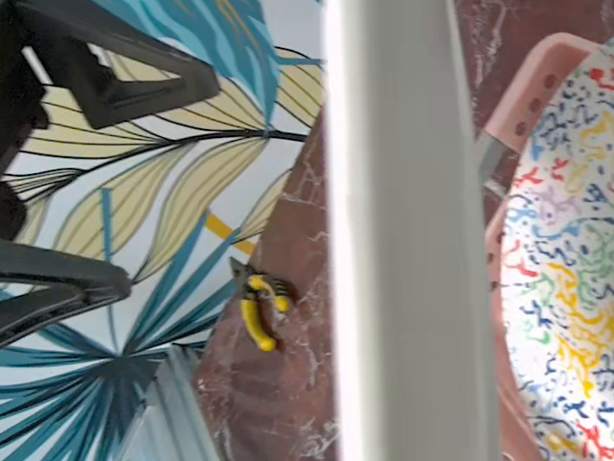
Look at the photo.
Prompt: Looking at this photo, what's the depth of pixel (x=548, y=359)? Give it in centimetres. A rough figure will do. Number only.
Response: 33

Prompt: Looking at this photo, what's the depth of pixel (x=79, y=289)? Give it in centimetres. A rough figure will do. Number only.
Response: 23

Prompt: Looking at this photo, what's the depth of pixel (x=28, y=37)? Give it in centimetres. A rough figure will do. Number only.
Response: 29

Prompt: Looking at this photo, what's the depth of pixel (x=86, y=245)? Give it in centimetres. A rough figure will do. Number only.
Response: 73

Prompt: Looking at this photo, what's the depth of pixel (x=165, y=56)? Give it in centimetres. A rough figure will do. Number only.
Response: 28

